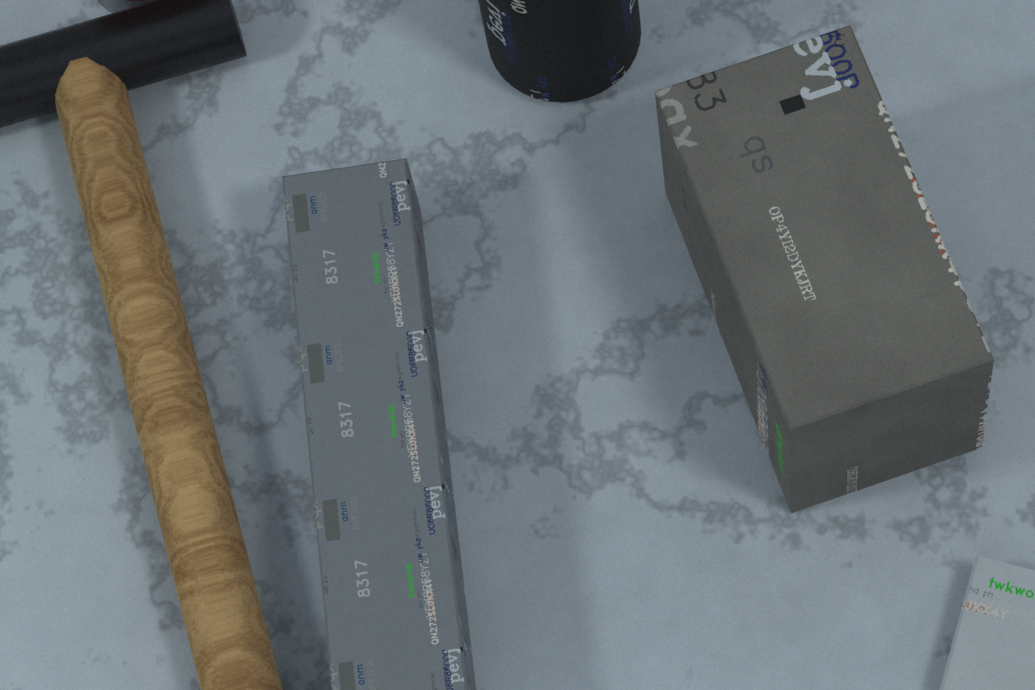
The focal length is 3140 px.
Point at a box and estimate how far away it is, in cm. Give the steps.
Pixel: (823, 269)
Edge pixels: (745, 61), (906, 472)
Apparent size = sqrt((906 - 745)^2 + (472 - 61)^2) = 441 px
Real size ≈ 14.2 cm
Depth = focal length * real size / apparent size = 3140 * 14.2 / 441 = 101.1 cm
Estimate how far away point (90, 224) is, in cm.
105.2
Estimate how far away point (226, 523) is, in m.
1.006
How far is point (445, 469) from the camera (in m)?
1.005
